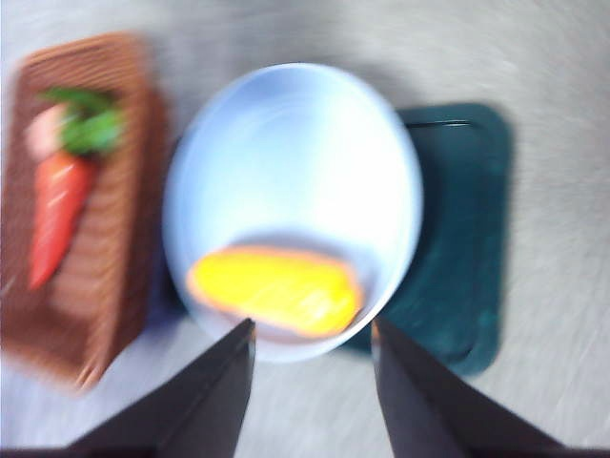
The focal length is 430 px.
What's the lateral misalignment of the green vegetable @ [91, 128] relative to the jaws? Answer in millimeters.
It comes to 192 millimeters left.
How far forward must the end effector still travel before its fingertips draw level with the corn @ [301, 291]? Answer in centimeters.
The corn @ [301, 291]: 11.8 centimeters.
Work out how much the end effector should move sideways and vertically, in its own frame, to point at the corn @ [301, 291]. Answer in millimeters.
Move the gripper 7 millimeters left and 54 millimeters down.
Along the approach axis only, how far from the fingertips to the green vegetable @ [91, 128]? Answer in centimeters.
Around 27.7 centimeters to go.
